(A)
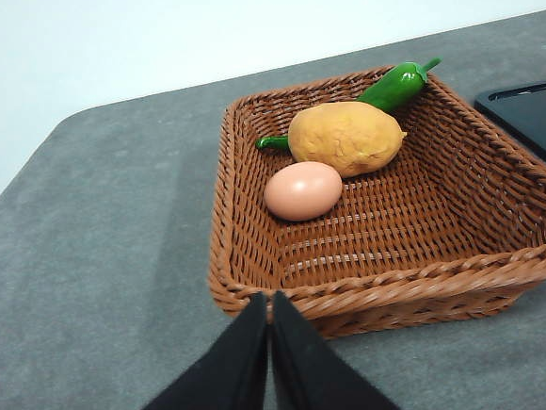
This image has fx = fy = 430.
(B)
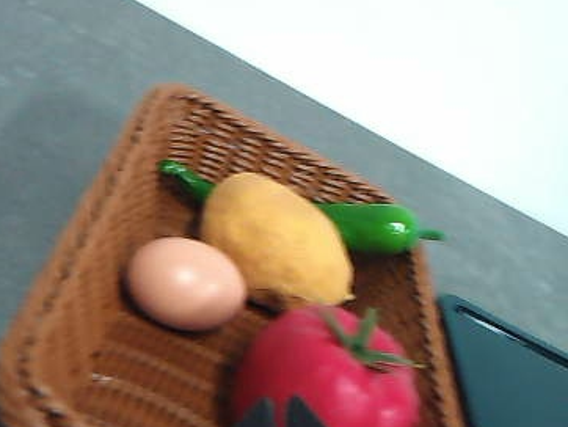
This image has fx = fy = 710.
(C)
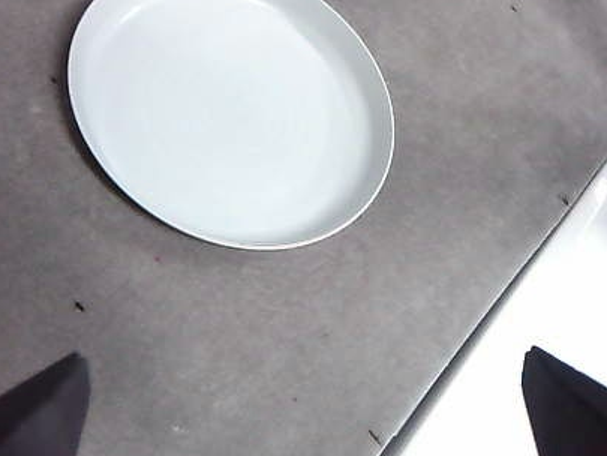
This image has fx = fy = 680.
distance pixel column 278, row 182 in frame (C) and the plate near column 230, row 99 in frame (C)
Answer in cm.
5.7cm.
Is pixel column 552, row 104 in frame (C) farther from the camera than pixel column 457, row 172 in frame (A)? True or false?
True.
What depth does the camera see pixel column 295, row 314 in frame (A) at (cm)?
10.6cm.
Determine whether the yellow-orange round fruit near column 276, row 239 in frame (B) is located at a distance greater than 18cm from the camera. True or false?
True.
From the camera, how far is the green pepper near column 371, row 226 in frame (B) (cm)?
43.3cm.
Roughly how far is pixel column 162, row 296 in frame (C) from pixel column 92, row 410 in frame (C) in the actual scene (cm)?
6.1cm.
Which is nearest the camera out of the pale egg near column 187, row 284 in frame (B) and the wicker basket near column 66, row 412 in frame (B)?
The wicker basket.
